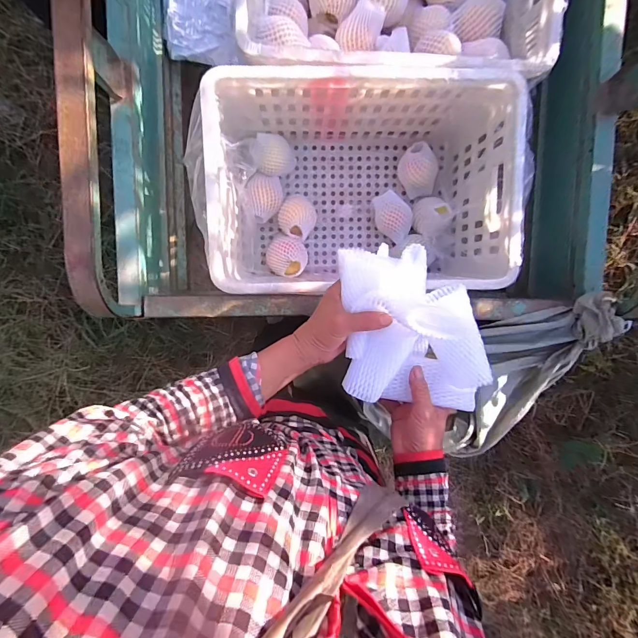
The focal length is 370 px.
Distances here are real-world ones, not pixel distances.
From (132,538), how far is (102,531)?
0.016 m

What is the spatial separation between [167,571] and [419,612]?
152 millimetres

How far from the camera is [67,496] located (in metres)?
0.199

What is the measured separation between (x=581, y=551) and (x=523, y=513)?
0.821 ft

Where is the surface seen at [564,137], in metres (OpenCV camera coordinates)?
(0.498, -0.370, 0.754)

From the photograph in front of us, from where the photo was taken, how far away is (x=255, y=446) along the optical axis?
29.2cm

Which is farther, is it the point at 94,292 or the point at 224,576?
the point at 94,292

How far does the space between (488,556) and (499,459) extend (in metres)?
0.382

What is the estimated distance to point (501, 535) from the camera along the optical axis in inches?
58.58

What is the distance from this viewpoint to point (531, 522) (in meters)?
1.486

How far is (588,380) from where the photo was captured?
1.442 m

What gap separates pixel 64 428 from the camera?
31.7cm

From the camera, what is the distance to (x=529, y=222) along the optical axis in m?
0.876

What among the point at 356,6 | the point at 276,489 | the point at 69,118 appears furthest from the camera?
the point at 356,6

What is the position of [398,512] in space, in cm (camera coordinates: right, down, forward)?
(6.5, 15.8, 30.3)

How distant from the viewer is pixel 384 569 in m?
0.245

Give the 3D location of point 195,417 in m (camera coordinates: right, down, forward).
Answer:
(-0.132, 0.105, 0.396)

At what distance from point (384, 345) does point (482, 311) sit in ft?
1.028

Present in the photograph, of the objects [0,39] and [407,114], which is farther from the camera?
[0,39]

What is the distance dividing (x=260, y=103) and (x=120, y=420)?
60.0cm

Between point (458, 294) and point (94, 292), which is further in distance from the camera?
point (94, 292)

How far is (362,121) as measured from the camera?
0.773 metres

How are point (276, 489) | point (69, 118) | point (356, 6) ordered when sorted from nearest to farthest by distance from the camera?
point (276, 489)
point (69, 118)
point (356, 6)
